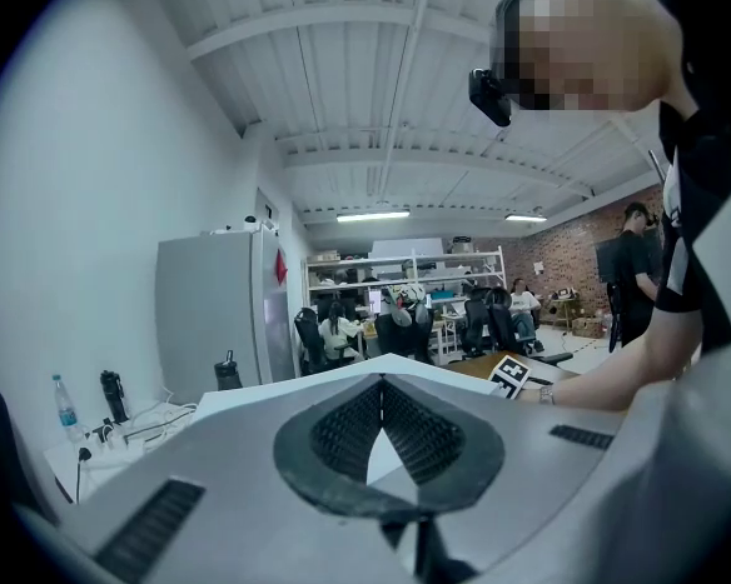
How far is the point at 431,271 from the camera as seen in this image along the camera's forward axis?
3.820 m

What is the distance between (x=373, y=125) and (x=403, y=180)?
1.140m

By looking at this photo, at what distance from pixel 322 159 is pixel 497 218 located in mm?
3717

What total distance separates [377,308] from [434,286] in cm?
156.6

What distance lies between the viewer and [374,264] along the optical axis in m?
3.470

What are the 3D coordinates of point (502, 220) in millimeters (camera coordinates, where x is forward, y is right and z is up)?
(3564, 3153, 1639)

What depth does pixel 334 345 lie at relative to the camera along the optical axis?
89.34 inches

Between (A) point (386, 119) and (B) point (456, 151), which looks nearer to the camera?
(A) point (386, 119)

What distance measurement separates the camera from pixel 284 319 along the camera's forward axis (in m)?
1.060

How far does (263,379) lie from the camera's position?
69.3cm

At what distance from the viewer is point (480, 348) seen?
2.266 meters

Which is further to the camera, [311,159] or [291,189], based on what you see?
[291,189]

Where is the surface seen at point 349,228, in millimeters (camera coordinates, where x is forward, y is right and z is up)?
(3656, -321, 1278)

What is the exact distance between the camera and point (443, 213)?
11.309 feet

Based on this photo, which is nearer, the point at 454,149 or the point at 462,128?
the point at 462,128

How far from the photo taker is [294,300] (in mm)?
2705

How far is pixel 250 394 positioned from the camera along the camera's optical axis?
0.305m

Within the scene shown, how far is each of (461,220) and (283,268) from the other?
3917 millimetres

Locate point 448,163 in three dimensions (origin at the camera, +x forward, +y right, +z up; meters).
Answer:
(1.881, 0.996, 1.568)

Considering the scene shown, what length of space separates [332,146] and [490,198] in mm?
2990

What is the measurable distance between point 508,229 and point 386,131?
3759 mm

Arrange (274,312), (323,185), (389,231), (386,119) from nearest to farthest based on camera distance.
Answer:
(274,312) → (386,119) → (323,185) → (389,231)

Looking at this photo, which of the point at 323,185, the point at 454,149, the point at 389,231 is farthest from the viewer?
the point at 389,231
